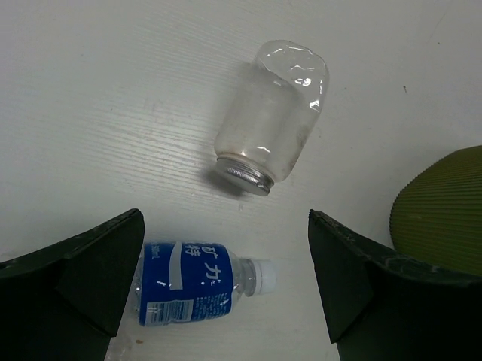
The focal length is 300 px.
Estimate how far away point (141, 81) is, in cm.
26.9
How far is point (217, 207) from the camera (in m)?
0.287
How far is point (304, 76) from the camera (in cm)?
32.1
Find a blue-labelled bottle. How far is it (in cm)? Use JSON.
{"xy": [186, 282], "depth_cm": 21.4}
